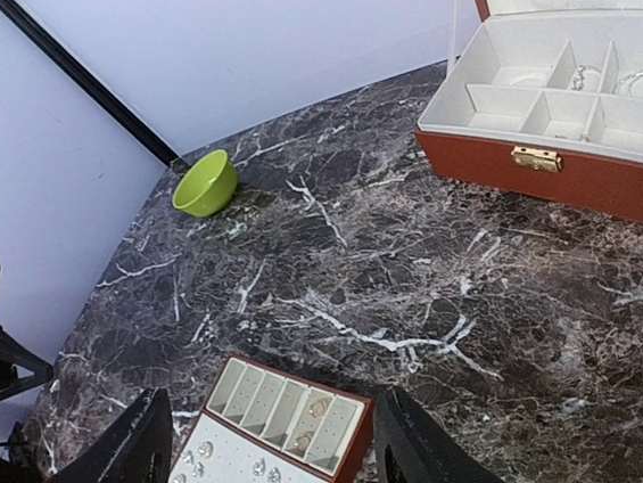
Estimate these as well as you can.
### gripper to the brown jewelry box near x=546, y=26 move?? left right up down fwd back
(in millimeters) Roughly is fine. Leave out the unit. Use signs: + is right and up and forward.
+268, +126, +275

